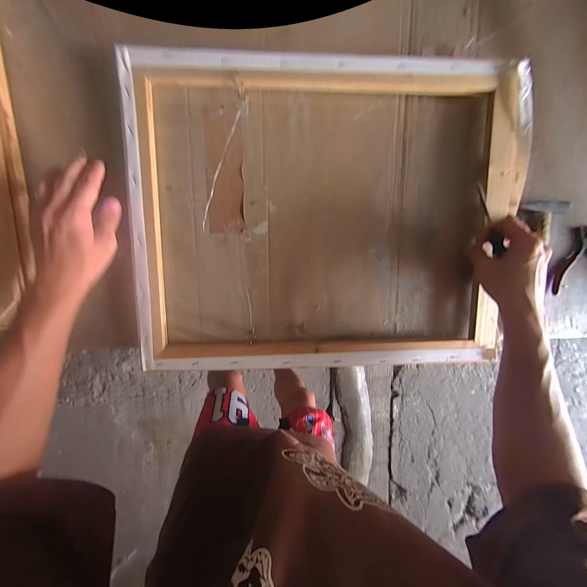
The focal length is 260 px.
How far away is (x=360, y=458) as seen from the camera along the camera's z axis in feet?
4.179

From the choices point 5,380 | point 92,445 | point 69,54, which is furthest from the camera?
point 92,445

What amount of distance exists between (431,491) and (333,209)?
1.681 m

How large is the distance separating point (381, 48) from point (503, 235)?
296mm

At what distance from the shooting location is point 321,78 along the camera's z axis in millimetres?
324

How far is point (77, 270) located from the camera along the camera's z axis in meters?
0.280

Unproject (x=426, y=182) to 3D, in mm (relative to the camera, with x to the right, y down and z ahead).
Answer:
(191, -160, 369)

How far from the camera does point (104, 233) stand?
0.302 meters

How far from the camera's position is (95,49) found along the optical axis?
1.064 feet

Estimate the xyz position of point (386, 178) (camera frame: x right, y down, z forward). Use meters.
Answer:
(0.134, -0.165, 0.369)

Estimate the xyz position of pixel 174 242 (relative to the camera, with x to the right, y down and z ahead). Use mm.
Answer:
(-164, -70, 352)

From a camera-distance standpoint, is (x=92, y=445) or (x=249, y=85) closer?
(x=249, y=85)

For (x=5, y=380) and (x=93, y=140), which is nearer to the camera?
(x=5, y=380)

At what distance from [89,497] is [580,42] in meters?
0.782

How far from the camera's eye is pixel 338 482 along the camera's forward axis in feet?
1.011

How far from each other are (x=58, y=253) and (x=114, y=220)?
0.231ft

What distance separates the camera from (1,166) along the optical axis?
0.304 metres

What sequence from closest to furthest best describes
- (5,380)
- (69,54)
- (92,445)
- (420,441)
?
1. (5,380)
2. (69,54)
3. (92,445)
4. (420,441)

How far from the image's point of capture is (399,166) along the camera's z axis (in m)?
0.366

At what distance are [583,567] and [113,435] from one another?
60.08 inches

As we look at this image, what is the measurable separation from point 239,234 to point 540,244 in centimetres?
36.9

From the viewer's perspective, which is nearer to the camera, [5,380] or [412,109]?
[5,380]

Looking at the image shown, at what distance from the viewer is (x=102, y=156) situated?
0.335 m
